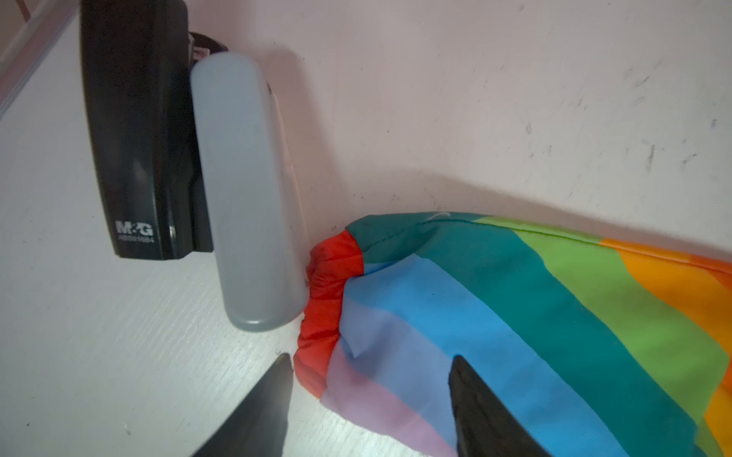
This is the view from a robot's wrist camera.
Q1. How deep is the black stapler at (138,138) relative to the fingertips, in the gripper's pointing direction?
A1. 3.5 cm forward.

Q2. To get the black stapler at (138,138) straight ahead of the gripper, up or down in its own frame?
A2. Shift up.

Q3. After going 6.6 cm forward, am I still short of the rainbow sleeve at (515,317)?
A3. nope

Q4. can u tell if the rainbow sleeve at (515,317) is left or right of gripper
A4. Right, as far as I can tell.

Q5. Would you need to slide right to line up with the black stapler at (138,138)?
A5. nope

